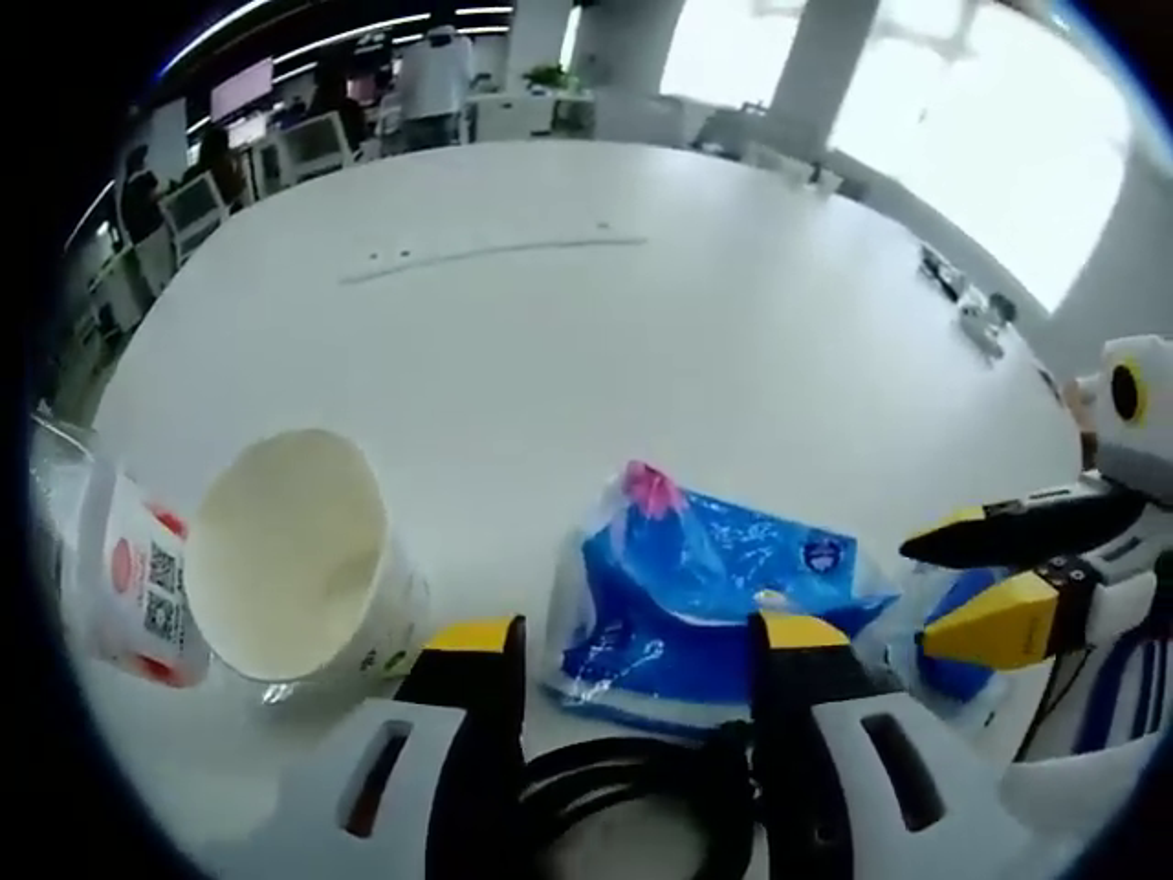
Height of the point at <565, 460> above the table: 0 cm
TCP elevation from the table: 3 cm
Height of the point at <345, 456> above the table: 8 cm
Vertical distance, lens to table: 16 cm
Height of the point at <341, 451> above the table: 8 cm
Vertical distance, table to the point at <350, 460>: 8 cm
